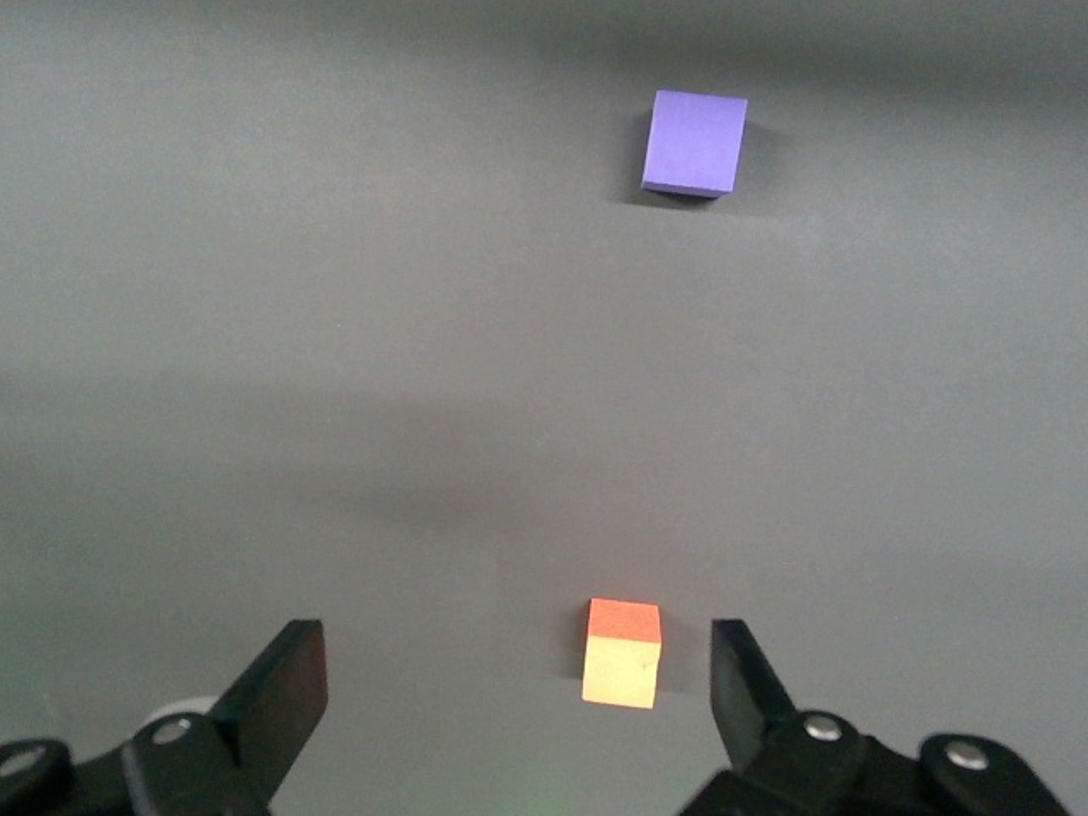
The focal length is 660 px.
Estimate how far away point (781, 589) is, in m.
0.572
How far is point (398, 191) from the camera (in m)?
0.530
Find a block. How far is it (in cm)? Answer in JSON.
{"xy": [697, 128], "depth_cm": 44.5}
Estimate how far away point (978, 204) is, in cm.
48.6
